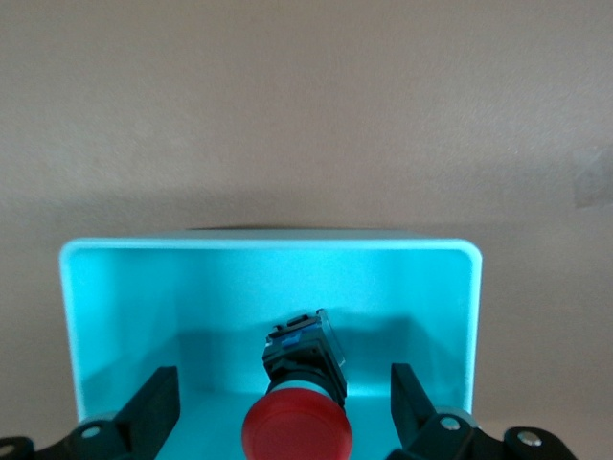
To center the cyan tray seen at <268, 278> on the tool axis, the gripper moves 1.2cm to the left and 3.5cm up.
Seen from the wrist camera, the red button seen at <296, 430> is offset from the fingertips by 0.6cm to the right.
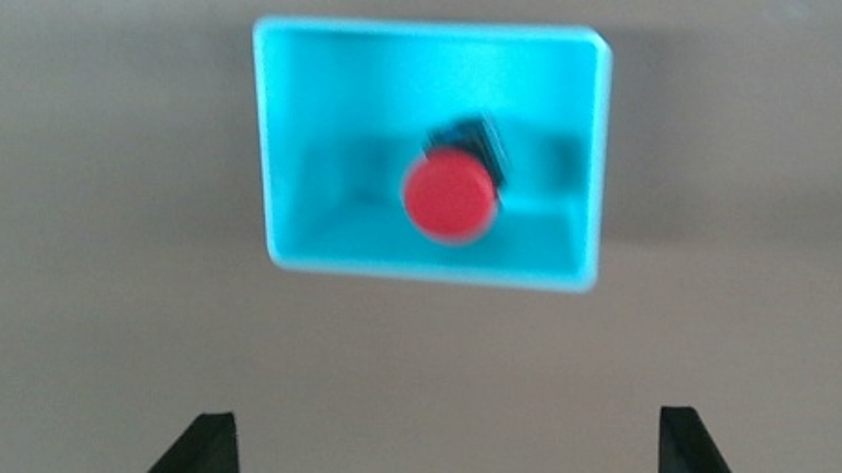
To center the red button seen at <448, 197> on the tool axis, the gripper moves 1.0cm to the left and 3.4cm up.
